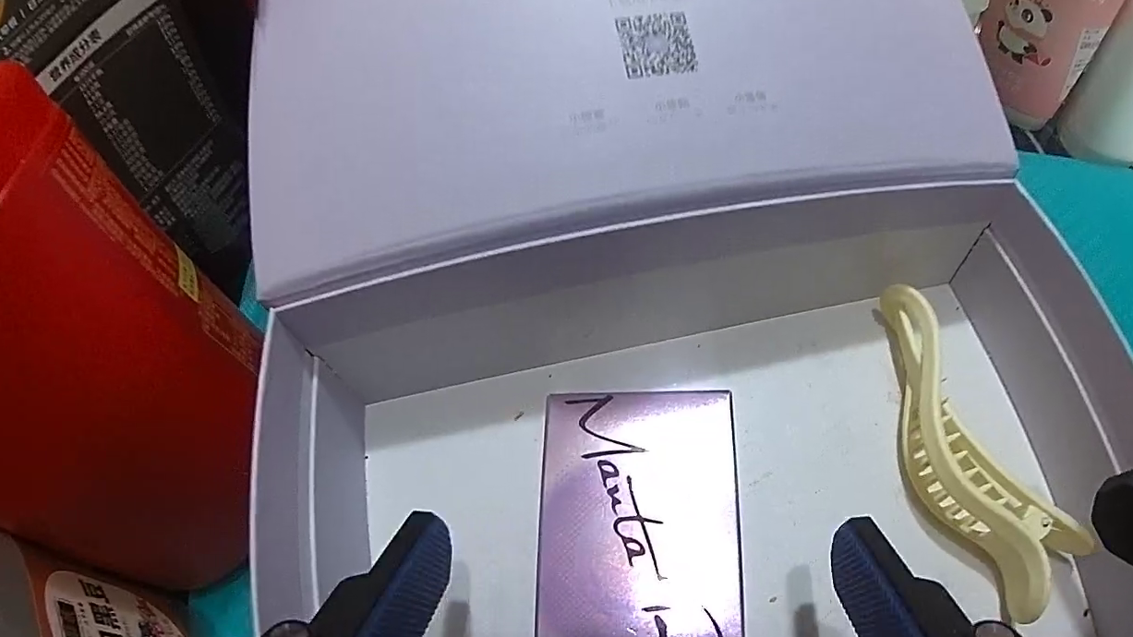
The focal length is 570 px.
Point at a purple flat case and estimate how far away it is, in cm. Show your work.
Location: (639, 564)
Opposite edges: (537, 569), (742, 566)
Apparent size = √((742 − 537)² + (569 − 566)²) = 205 px
Real size ≈ 4.9 cm
Distance from the camera = focal length × real size / apparent size = 570 × 4.9 / 205 = 13.6 cm
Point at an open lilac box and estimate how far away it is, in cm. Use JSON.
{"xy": [297, 481], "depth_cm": 11.5}
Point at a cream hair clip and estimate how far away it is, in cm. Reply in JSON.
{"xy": [962, 472], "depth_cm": 13.7}
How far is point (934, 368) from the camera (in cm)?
15.1
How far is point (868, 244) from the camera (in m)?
0.155
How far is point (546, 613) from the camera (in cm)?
12.4
